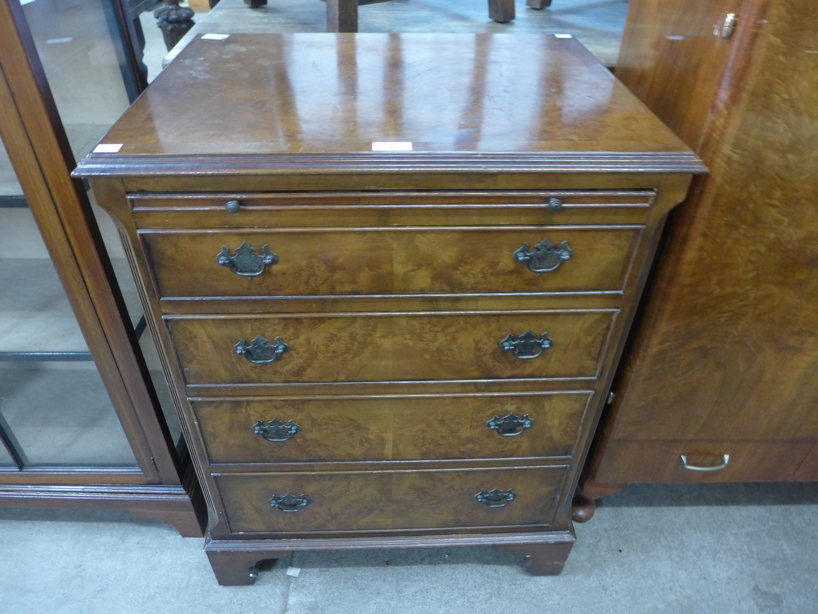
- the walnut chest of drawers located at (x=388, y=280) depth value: 3.8 ft
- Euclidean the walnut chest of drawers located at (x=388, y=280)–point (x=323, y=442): 1.2 ft
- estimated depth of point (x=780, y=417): 4.8 ft
